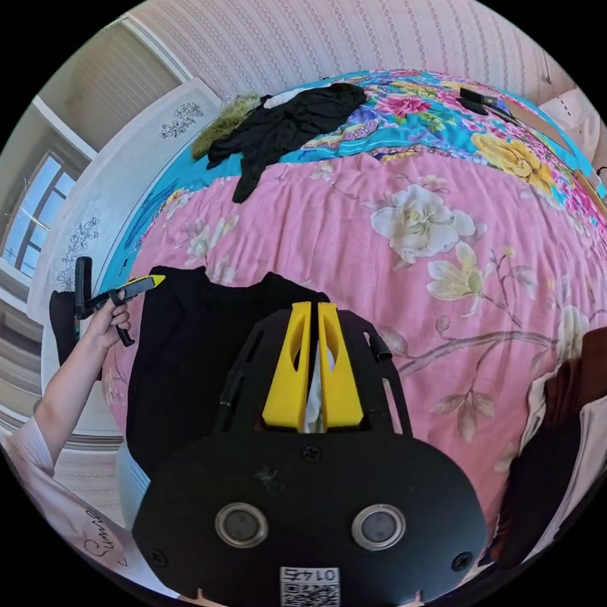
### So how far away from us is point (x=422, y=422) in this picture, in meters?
I'd say 0.130 meters.

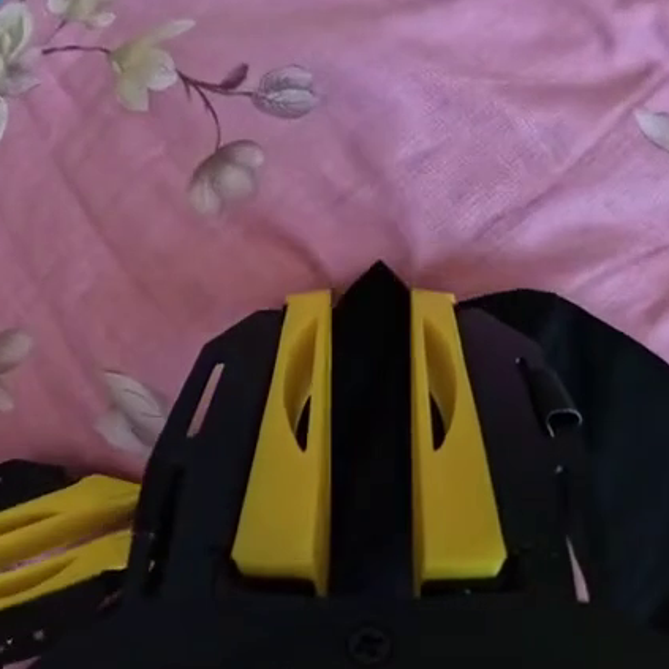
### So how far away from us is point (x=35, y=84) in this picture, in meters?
I'd say 0.185 meters.

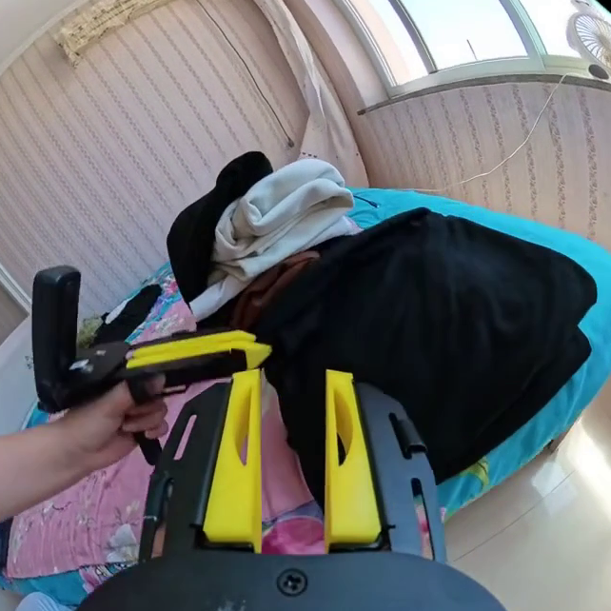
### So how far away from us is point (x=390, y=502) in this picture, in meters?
I'd say 0.054 meters.

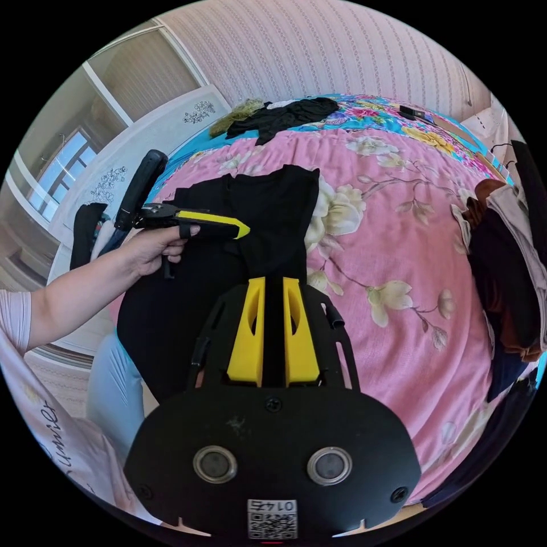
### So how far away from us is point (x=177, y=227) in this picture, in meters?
I'd say 0.175 meters.

